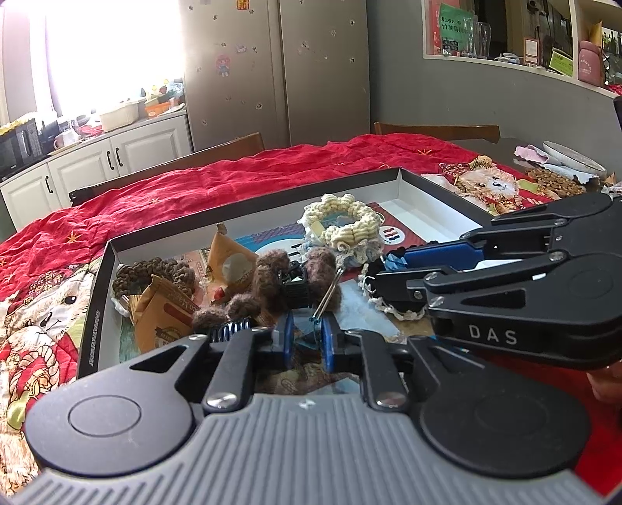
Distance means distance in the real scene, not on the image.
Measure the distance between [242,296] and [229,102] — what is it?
120.7 centimetres

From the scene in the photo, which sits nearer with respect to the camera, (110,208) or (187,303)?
(187,303)

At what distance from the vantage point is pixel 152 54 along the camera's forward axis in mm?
1400

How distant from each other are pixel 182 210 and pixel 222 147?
1.006 ft

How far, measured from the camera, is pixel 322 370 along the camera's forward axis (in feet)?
0.499

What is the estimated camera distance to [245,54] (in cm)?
102.7

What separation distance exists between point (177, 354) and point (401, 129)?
0.749 metres

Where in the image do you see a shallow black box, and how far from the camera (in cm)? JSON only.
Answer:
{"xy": [437, 190], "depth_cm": 27.4}

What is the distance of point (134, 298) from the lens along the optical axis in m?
0.169

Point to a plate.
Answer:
(572, 155)

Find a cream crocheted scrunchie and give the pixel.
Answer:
[346,223]

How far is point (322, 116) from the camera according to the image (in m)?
1.313

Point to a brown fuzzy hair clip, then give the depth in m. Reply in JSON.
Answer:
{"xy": [272, 288], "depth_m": 0.165}

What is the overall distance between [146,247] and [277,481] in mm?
245

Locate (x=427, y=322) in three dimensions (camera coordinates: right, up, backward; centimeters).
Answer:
(7.8, -5.0, -17.4)

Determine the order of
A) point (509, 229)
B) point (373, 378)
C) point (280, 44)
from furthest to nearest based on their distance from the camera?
point (280, 44), point (509, 229), point (373, 378)

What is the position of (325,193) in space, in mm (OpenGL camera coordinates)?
(17, 55, -289)

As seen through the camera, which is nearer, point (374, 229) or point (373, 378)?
point (373, 378)

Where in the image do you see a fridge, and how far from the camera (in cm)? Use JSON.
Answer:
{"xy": [280, 70], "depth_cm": 112.3}

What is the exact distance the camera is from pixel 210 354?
8.6 cm

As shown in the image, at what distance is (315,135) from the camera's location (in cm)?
134.4

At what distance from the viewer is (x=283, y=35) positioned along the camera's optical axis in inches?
40.94
